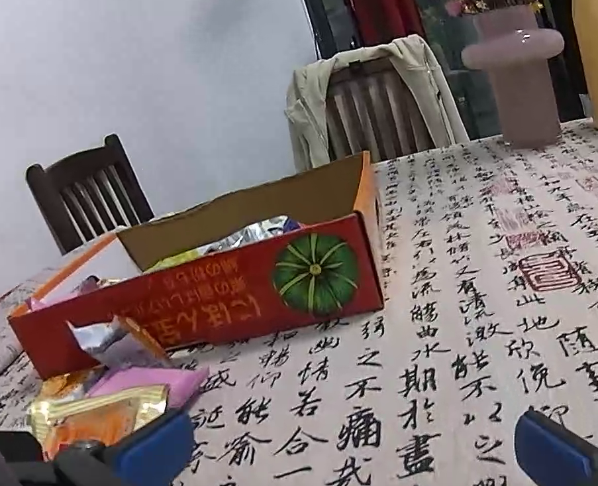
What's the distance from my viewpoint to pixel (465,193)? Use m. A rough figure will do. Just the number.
0.5

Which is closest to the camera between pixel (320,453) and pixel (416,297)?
pixel (320,453)

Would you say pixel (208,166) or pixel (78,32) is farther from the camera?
pixel (208,166)

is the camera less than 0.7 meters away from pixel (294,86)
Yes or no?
no

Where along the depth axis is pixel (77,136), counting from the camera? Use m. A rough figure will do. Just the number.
1.3

